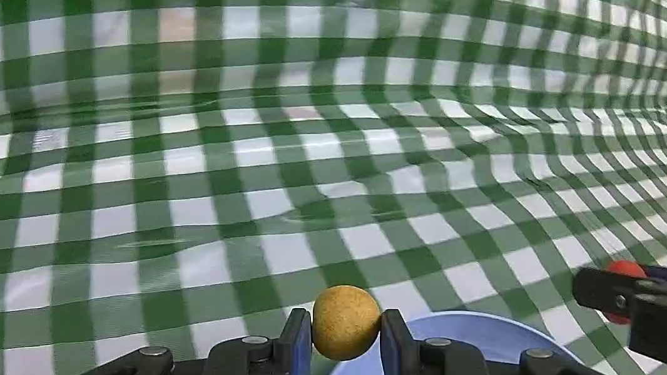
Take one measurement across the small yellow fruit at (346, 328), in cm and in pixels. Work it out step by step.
Real span ≈ 2.4 cm
Edge pixels: (346, 285), (346, 360)
Span in pixels = 360 − 285 = 75 px
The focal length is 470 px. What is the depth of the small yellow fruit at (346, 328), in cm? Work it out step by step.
Distance from the camera = focal length × real span ÷ span in pixels = 470 × 2.4 ÷ 75 = 15.0 cm
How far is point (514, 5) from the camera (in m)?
0.517
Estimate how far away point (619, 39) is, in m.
0.612
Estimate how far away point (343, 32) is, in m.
0.456
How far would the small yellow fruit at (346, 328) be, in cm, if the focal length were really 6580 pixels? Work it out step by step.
Distance from the camera = focal length × real span ÷ span in pixels = 6580 × 2.4 ÷ 75 = 210.6 cm
